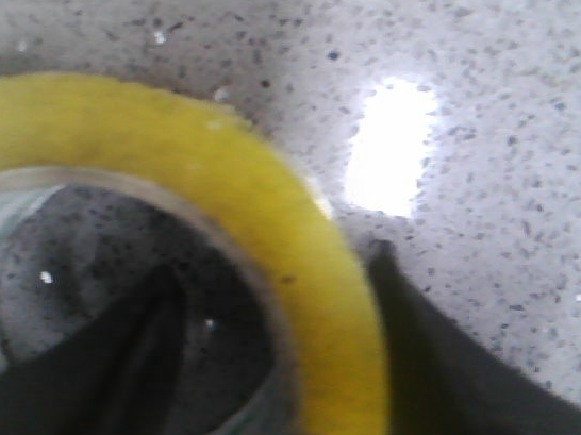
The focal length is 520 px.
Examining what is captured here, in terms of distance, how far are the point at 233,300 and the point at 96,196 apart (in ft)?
0.146

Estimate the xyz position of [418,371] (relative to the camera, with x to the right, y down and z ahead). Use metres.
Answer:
(0.021, 0.025, 0.088)

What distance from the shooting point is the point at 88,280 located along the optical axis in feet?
0.450

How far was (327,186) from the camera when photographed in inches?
5.21

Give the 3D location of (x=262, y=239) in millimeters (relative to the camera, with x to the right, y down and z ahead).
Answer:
(-5, 4, 86)

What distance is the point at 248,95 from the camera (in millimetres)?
129

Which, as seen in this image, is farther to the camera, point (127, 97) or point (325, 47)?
point (325, 47)

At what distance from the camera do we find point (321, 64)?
0.128 m

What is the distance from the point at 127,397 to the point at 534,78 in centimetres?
11.4

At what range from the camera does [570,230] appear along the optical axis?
133 millimetres

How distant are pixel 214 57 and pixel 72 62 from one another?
3.5 centimetres

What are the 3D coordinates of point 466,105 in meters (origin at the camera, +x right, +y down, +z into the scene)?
(0.044, -0.028, 0.129)

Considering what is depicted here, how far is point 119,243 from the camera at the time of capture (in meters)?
0.135

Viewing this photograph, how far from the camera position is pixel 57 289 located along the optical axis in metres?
0.138

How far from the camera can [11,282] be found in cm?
13.7

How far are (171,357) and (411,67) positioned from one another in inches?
3.46

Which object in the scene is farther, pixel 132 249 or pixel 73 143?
pixel 132 249

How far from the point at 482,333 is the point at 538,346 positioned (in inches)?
0.58

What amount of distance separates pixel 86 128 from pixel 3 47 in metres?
0.066

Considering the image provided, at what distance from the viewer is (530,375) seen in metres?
0.140

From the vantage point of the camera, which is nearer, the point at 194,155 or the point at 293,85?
the point at 194,155
